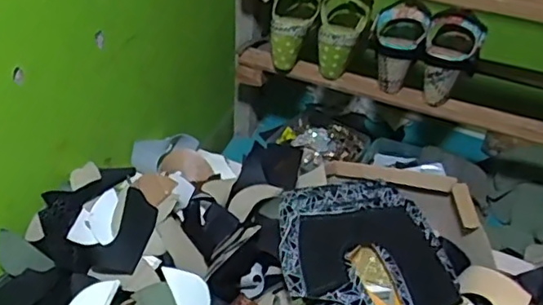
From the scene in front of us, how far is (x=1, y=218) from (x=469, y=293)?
56.9 centimetres

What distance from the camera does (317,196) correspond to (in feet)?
2.429

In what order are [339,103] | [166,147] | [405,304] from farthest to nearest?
[339,103] > [166,147] > [405,304]

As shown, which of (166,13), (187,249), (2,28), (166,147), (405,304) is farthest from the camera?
(166,13)

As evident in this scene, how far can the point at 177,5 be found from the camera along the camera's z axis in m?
1.054

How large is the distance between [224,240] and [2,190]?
28.5 cm

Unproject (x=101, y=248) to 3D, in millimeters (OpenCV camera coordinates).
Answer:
(-219, 124, 718)

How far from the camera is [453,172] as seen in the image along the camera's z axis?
114.6 cm

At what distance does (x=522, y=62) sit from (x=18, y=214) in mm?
894

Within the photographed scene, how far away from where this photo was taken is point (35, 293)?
0.693m

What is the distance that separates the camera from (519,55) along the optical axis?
1065mm

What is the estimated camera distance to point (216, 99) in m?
1.250

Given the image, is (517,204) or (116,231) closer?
(116,231)

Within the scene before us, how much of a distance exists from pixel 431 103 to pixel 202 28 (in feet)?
1.535

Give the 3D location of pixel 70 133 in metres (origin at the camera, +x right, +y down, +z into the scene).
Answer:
(-0.285, -0.027, 0.789)

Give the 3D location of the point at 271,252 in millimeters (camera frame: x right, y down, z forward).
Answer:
(-1, 127, 730)

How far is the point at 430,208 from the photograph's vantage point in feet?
2.758

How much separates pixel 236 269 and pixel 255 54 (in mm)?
454

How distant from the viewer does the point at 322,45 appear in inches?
38.04

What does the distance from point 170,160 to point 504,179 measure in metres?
0.661

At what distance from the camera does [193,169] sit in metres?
0.912

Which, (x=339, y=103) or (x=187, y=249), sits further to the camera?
(x=339, y=103)

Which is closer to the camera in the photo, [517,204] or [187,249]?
[187,249]
